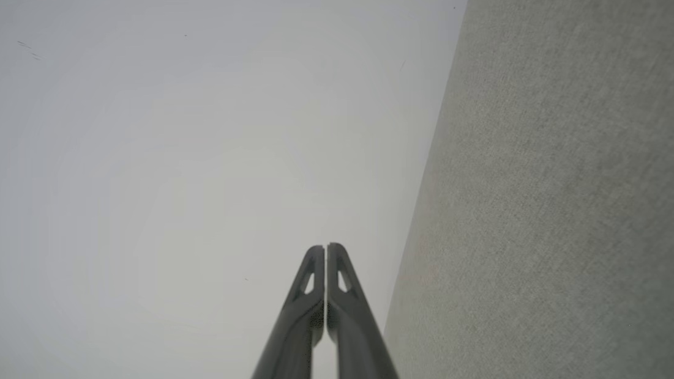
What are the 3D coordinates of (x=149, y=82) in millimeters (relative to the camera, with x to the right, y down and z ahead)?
(-284, -163, 447)

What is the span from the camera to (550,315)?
0.551 feet

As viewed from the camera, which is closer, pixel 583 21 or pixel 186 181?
pixel 583 21

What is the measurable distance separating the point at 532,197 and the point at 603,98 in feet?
0.207

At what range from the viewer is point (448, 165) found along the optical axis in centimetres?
31.4

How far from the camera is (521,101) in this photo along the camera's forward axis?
0.204 m

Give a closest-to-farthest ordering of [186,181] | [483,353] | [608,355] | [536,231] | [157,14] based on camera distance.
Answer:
1. [608,355]
2. [536,231]
3. [483,353]
4. [157,14]
5. [186,181]

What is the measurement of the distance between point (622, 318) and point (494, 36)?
211mm

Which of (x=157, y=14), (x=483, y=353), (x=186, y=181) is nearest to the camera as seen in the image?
(x=483, y=353)

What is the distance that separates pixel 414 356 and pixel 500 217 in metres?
0.243

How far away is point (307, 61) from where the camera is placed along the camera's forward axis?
18.80 inches

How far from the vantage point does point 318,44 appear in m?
0.473

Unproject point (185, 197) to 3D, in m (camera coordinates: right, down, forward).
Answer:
(-0.270, 0.014, 0.526)

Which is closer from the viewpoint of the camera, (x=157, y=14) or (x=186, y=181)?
(x=157, y=14)

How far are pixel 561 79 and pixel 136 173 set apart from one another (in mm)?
566

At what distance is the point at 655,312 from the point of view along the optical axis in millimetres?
117

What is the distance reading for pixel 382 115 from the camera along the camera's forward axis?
52.6 cm

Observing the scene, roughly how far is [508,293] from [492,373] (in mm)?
63

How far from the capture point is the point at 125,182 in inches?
19.67

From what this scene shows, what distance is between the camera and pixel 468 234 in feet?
0.845

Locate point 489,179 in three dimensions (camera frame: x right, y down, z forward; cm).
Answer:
(11.4, -0.7, 23.5)

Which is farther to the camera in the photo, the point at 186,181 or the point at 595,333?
the point at 186,181

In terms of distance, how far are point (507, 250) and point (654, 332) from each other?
3.59 inches
